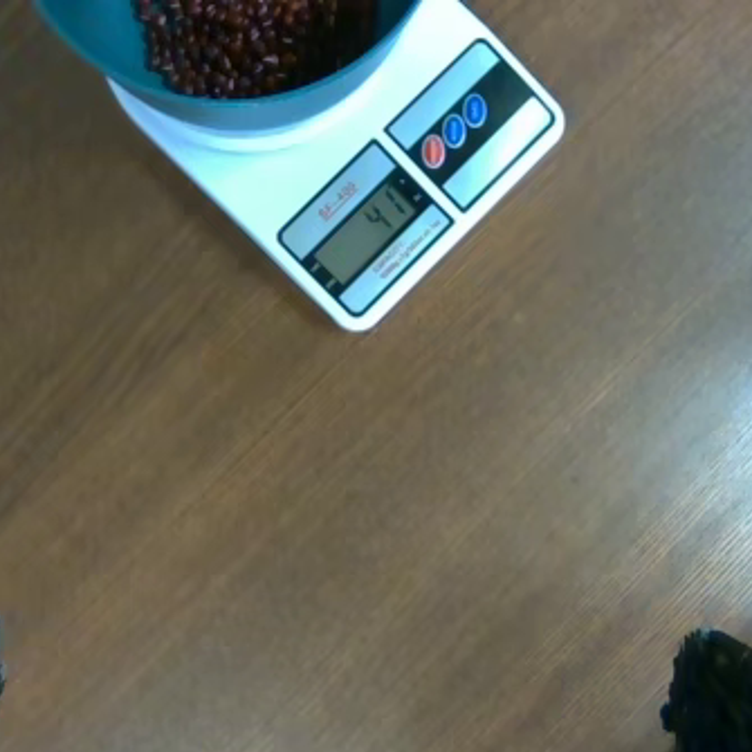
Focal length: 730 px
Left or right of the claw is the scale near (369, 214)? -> Right.
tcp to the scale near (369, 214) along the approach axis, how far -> 28.3 cm.
